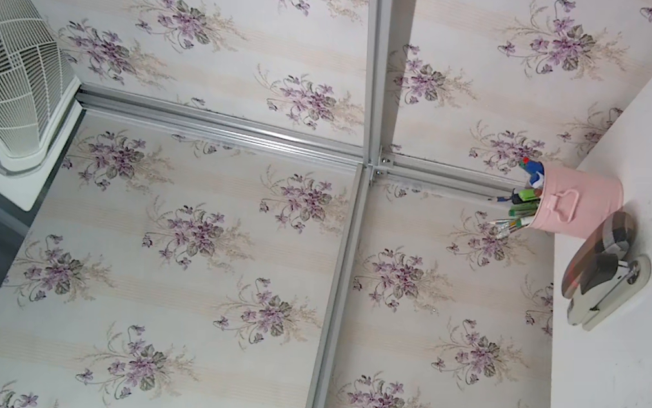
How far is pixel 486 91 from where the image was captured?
2.307 feet

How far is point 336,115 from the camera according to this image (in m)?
0.845

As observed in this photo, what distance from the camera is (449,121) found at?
780 millimetres

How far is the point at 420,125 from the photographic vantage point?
807 millimetres

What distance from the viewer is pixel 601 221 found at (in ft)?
1.786

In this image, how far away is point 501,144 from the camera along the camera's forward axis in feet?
2.556

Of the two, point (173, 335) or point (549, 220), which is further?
point (173, 335)

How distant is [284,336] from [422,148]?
1.386 ft

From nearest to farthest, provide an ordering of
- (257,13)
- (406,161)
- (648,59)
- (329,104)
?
1. (648,59)
2. (257,13)
3. (329,104)
4. (406,161)

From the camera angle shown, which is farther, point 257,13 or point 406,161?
point 406,161

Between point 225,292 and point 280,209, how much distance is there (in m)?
0.176

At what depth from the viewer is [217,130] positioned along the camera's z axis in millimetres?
918

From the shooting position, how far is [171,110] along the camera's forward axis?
936 millimetres

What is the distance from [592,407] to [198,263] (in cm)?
67.7

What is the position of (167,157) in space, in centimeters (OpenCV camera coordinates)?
(-28.5, -7.3, 91.7)

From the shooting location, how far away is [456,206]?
2.849 ft

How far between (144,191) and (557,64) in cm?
73.7

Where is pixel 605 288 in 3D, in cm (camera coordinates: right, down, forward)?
(35.0, 9.6, 48.1)

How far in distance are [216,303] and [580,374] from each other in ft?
1.994

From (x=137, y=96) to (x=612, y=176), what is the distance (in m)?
0.857

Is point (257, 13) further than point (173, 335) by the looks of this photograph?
No

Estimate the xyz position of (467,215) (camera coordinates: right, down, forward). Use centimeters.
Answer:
(29.4, 2.2, 85.8)

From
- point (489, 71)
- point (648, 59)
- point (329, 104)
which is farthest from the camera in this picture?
point (329, 104)
